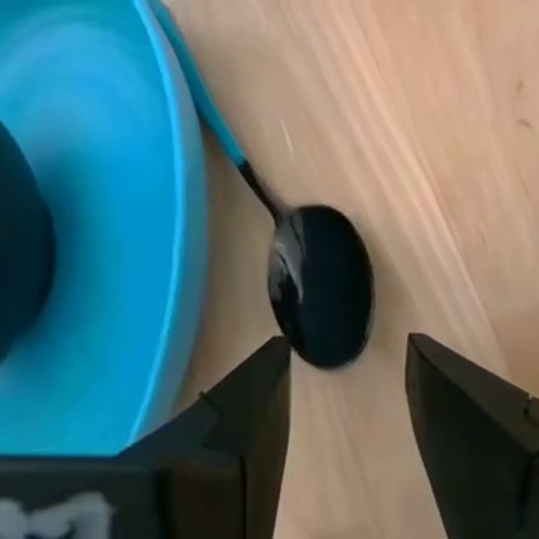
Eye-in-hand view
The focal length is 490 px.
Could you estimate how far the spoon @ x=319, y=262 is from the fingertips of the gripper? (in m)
0.026
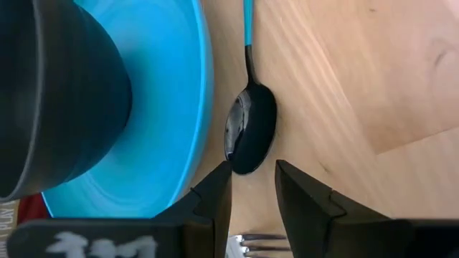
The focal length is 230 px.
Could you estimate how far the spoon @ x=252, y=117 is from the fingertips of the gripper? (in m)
0.029
